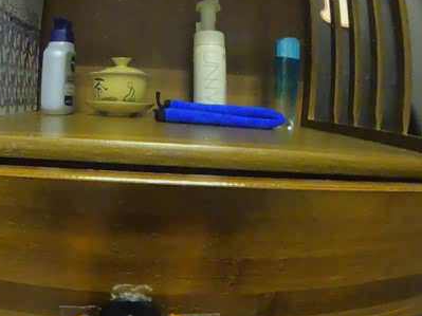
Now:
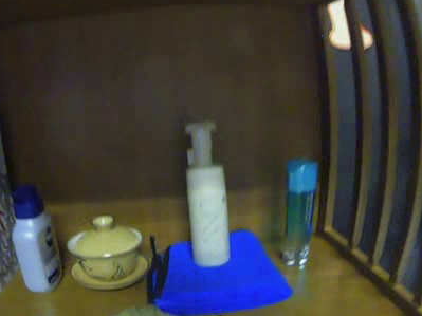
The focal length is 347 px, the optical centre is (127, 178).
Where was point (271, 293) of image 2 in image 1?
[265, 117]
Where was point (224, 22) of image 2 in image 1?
out of view
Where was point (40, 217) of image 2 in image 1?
[70, 44]
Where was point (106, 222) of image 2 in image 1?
[124, 60]
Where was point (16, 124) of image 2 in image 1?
[56, 1]
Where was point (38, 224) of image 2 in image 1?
[68, 48]
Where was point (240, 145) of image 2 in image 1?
[238, 38]
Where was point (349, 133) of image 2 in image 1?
[326, 39]
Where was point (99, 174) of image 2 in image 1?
[118, 45]
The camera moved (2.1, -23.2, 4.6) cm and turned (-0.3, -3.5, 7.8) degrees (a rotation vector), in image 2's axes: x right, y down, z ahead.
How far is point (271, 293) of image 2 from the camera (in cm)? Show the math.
Same point in image 1: (265, 117)
Lens distortion: too large to triangulate
Depth by eye ~ 30.7 cm
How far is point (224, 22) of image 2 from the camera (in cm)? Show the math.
Same point in image 1: out of view, so can't triangulate
Depth by eye ~ 39.4 cm
